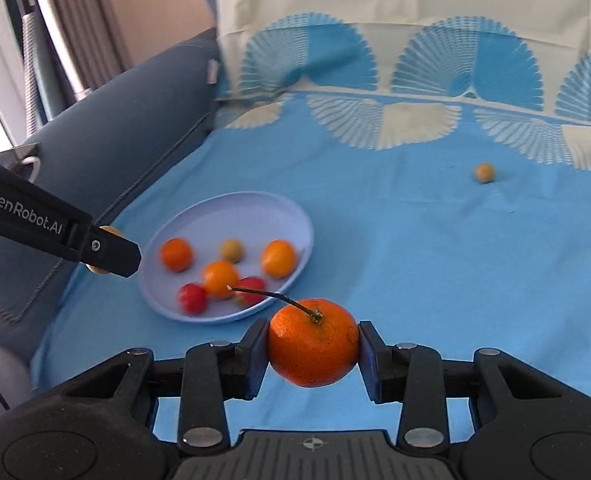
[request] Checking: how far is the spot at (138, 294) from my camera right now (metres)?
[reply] 0.396m
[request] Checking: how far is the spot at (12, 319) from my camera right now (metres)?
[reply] 0.328m
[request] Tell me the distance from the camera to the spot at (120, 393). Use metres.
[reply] 0.070m
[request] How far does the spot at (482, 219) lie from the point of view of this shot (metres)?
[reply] 0.384m
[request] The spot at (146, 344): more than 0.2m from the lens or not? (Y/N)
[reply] Y
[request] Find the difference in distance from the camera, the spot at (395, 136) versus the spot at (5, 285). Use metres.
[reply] 0.199m
